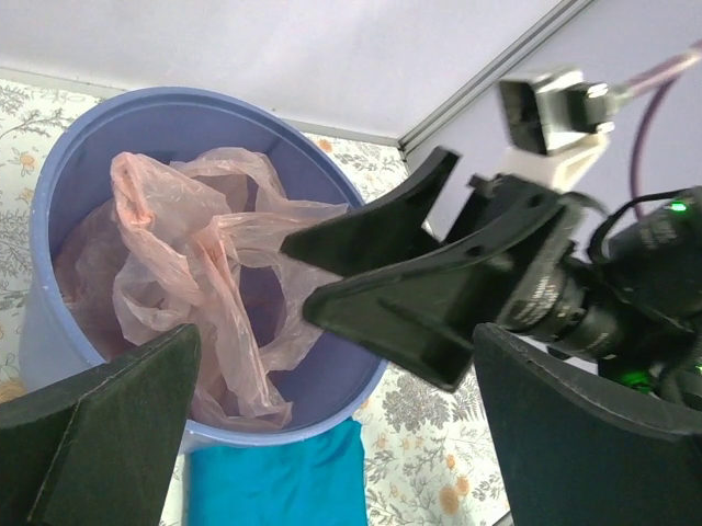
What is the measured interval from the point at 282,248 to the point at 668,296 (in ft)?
0.675

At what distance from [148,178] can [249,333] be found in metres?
0.108

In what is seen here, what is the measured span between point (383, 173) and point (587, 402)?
87.5 cm

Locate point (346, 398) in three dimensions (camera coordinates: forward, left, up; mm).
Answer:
(302, 3, -87)

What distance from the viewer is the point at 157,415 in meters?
0.113

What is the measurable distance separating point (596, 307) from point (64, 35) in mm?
615

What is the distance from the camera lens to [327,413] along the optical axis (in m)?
0.287

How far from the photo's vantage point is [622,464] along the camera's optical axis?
0.233 ft

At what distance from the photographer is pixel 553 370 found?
10.1 centimetres

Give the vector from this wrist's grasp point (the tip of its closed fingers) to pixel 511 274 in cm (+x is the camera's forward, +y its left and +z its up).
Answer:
(5.5, -7.3, 1.5)

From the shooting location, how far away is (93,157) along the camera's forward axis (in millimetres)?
290

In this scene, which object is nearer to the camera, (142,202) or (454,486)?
(142,202)

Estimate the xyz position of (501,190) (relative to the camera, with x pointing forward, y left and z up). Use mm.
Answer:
(240, -76, 37)

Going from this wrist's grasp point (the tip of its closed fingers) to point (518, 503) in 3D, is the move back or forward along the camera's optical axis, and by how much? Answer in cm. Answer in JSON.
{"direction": "back", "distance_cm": 3.6}

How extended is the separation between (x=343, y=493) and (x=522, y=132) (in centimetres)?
47.1

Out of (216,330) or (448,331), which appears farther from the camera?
(216,330)

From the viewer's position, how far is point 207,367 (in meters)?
0.280

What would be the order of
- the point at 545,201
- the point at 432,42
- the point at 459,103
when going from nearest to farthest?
the point at 545,201, the point at 432,42, the point at 459,103

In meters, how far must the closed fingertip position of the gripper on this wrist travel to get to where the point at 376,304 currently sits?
0.060

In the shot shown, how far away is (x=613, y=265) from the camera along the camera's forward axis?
0.250 meters

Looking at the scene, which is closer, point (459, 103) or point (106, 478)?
point (106, 478)

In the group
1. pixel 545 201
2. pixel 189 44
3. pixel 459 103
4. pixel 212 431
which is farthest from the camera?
pixel 459 103

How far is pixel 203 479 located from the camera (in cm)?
46.0

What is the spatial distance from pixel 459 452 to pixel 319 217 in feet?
1.797

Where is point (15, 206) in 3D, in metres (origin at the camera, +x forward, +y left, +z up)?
(0.479, 0.346, 0.058)

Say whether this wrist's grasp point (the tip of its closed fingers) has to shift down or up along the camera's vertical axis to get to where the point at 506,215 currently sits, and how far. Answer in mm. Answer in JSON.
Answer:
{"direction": "up", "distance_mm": 41}

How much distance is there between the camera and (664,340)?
0.259 meters
